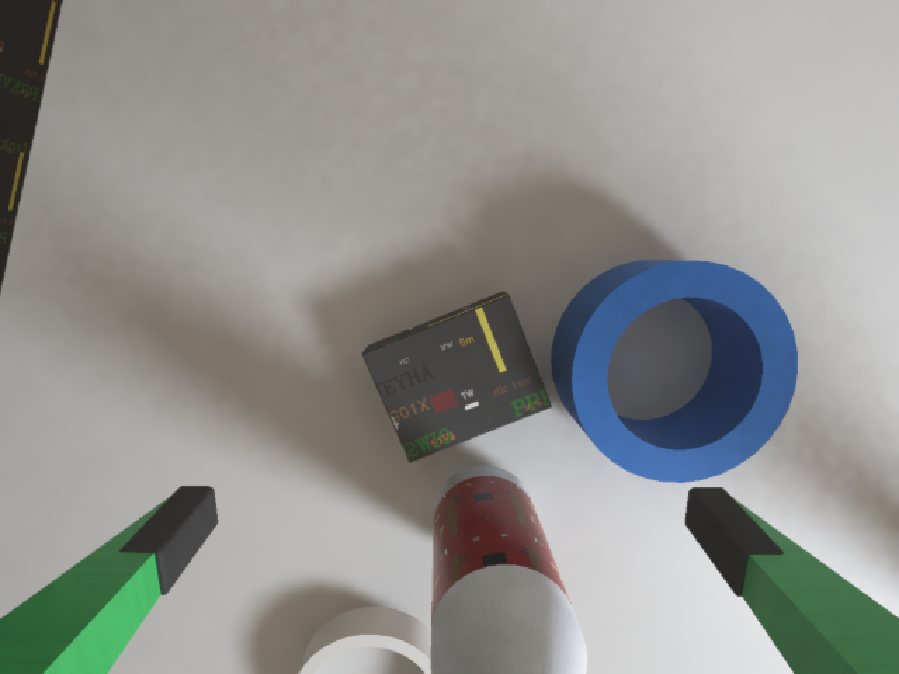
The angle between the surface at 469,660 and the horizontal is 63 degrees.
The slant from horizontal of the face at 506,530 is 90 degrees.
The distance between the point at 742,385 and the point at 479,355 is 13.6 centimeters.
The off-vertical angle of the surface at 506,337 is 90 degrees.
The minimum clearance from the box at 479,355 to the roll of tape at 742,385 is 0.8 centimeters.
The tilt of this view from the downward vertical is 9 degrees.
